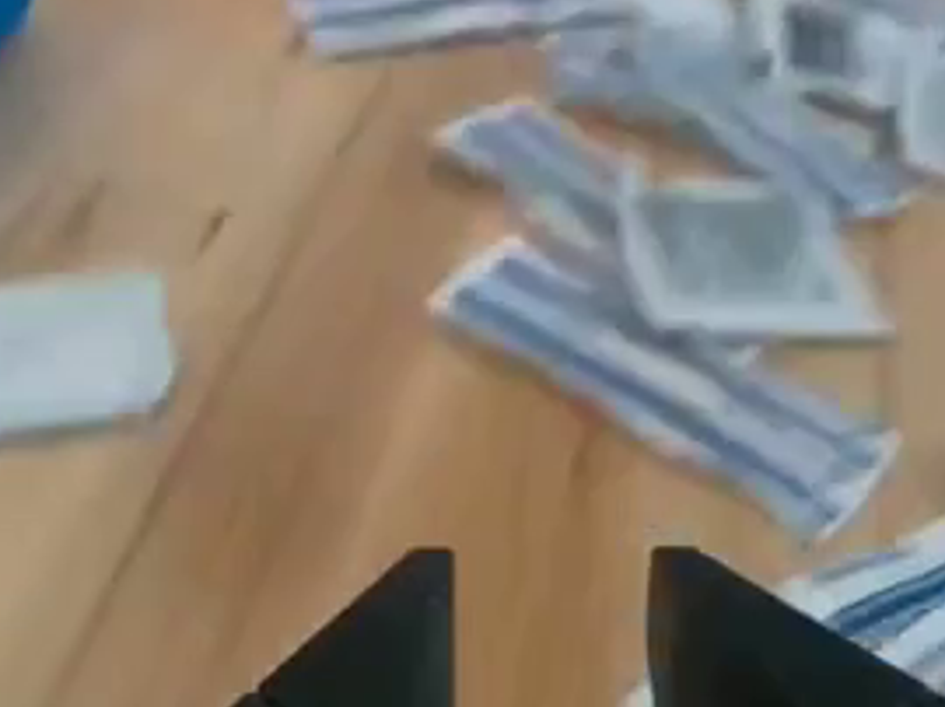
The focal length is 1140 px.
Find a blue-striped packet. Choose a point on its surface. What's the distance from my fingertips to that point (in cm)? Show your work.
Where the fingertips would meet: at (560, 608), depth ≈ 11.0 cm
Blue-striped packet: at (733, 418), depth ≈ 21.7 cm
Forward = object depth - fingertip depth = 21.7 - 11.0 = 10.7 cm
Right of the fingertips ≈ 4.3 cm
Down from the fingertips ≈ -1.7 cm
Distance = sqrt(forward^2 + right^2 + down^2) = sqrt(10.7^2 + 4.3^2 + (-1.7)^2) = 11.7 cm
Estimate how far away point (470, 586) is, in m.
0.18
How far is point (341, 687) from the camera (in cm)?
7.5
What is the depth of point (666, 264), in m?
0.24
